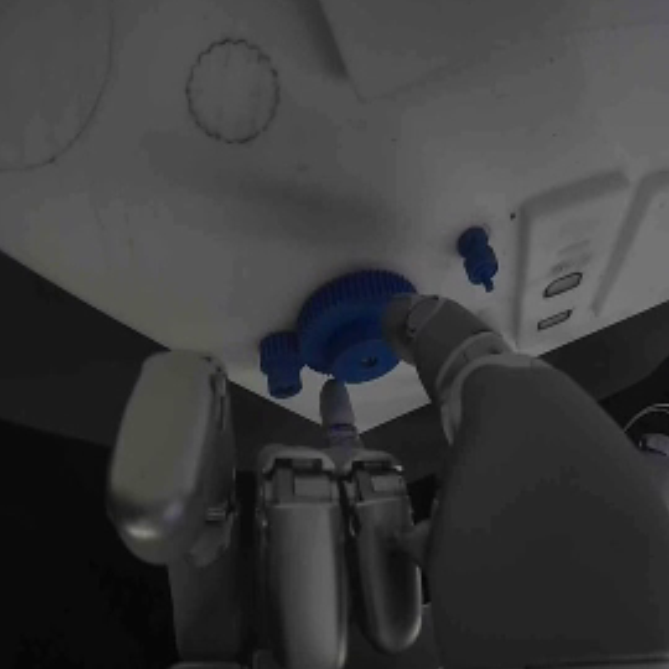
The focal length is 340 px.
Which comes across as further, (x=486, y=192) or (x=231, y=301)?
(x=231, y=301)

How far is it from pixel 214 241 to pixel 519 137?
0.348 feet

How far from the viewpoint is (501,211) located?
0.123 m

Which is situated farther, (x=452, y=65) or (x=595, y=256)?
(x=595, y=256)

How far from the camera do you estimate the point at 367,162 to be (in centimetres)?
10.2

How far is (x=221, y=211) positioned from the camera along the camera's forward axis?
0.347ft

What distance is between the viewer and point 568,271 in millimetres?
145

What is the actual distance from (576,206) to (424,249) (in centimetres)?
6.6

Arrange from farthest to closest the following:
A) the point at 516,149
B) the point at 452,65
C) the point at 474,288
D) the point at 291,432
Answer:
the point at 291,432
the point at 474,288
the point at 516,149
the point at 452,65

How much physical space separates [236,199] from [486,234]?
9.7 cm

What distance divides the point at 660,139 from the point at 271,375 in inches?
7.59

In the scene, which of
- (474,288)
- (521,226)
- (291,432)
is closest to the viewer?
(521,226)

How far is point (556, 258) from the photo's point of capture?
0.136 m

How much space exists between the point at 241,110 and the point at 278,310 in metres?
0.076

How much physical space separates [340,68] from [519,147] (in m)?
0.065

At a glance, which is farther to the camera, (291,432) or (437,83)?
(291,432)

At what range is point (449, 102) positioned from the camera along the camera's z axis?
0.086 m

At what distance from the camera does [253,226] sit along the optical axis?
113mm

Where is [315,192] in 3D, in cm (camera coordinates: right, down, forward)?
(-0.7, -3.7, 10.7)

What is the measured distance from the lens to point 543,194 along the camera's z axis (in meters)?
0.115

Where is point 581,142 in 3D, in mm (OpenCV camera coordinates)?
(86, -63, 96)

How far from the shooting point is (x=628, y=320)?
23.1 centimetres

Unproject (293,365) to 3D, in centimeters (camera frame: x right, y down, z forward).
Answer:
(-1.9, 1.1, 15.6)
